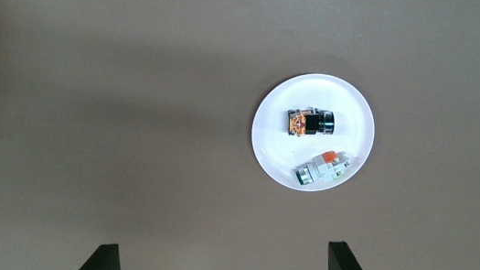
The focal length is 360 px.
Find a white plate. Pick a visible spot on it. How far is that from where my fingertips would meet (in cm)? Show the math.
Where the fingertips would meet: at (223, 249), depth: about 16.4 cm
White plate: at (280, 151), depth: about 55.4 cm
Forward = object depth - fingertip depth = 55.4 - 16.4 = 39.0 cm
Right of the fingertips: about 6.2 cm
Down from the fingertips: about -1.1 cm
Straight-line distance = sqrt(forward^2 + right^2 + down^2) = sqrt(39.0^2 + 6.2^2 + (-1.1)^2) = 39.5 cm
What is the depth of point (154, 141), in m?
0.557
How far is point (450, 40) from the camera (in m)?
0.512
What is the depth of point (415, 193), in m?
0.574
